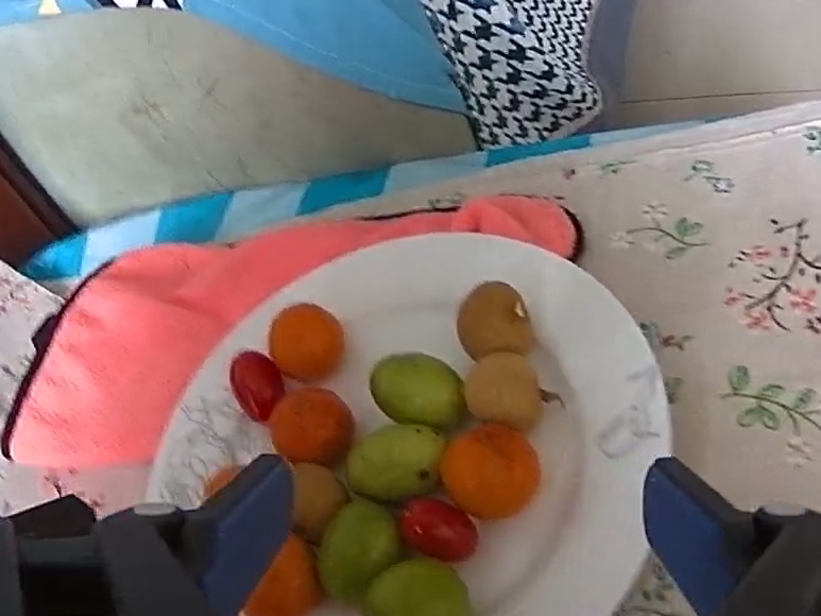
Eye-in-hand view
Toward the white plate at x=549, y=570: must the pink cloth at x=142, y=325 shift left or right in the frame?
right
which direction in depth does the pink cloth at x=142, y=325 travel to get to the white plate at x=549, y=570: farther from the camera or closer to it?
closer
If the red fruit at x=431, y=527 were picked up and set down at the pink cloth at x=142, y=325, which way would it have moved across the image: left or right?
left
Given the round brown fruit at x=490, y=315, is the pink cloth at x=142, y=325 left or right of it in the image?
left
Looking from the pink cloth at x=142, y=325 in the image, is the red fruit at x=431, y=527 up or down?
down
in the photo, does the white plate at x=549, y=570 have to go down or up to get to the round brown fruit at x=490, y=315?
up
